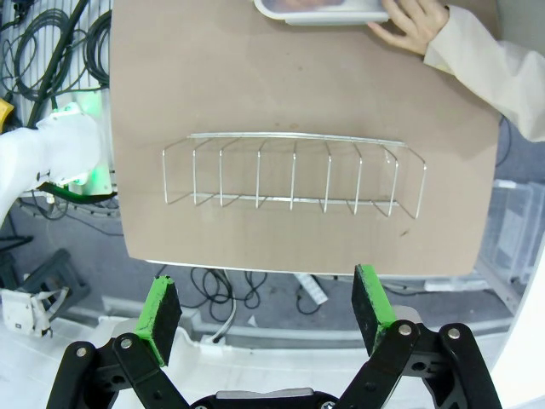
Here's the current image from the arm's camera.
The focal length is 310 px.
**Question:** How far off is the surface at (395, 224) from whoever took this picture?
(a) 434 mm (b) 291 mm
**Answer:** a

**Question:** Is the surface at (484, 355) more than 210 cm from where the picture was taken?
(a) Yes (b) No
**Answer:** b

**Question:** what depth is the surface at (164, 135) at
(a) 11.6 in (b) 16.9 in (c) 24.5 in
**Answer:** b

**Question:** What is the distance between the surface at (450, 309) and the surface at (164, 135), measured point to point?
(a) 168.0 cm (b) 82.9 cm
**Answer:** a

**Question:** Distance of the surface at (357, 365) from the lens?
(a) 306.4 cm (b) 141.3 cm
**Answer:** b

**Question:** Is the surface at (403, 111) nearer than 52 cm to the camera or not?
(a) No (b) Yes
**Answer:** b

